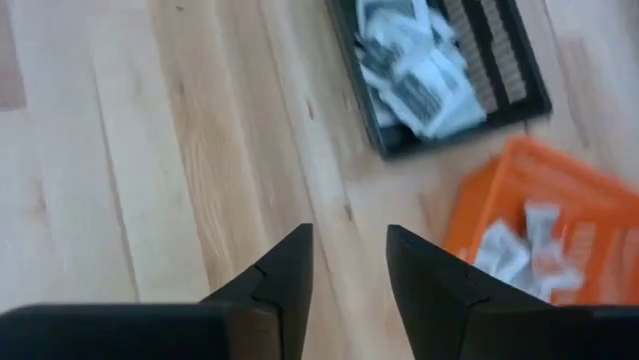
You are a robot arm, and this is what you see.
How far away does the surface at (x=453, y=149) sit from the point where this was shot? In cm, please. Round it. Roughly 24 cm
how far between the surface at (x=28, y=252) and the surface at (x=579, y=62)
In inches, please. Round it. Roughly 16 in
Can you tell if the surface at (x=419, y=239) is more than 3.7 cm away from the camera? Yep
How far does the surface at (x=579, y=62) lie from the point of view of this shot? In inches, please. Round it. Roughly 10 in
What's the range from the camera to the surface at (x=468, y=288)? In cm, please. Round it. Roughly 6 cm
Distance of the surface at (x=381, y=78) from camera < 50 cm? Yep
